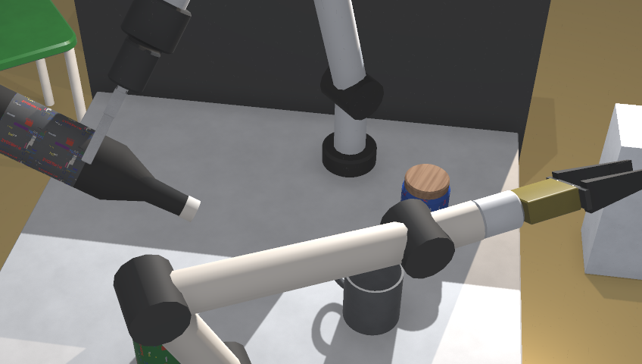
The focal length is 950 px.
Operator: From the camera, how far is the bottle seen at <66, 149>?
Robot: ~1.14 m.
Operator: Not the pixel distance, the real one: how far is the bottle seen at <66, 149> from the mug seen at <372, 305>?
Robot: ~0.43 m.
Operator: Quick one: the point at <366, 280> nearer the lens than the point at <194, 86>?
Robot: Yes.
